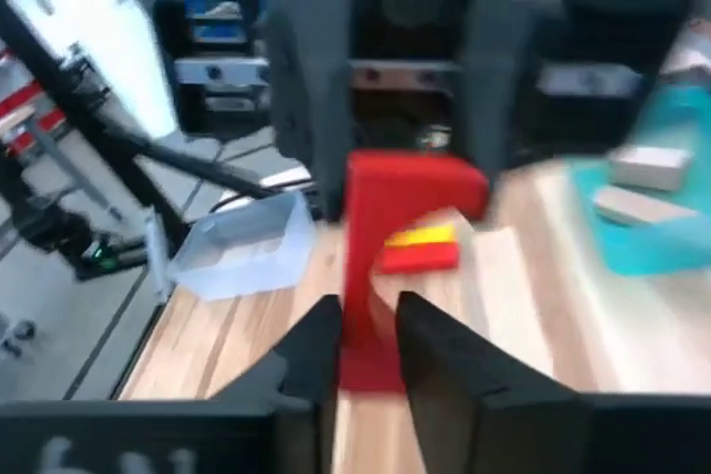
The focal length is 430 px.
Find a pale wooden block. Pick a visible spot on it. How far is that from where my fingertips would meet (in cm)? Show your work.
Where the fingertips would meet: at (367, 312), depth ~ 10.9 cm
Pale wooden block: at (647, 166), depth ~ 42.3 cm
Forward = object depth - fingertip depth = 42.3 - 10.9 = 31.4 cm
Right of the fingertips ~ 31.0 cm
Down from the fingertips ~ -9.1 cm
Total distance = sqrt(forward**2 + right**2 + down**2) = sqrt(31.4**2 + 31.0**2 + (-9.1)**2) = 45.1 cm
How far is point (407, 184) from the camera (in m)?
0.098
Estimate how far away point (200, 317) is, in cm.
59.1
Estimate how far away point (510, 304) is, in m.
0.403
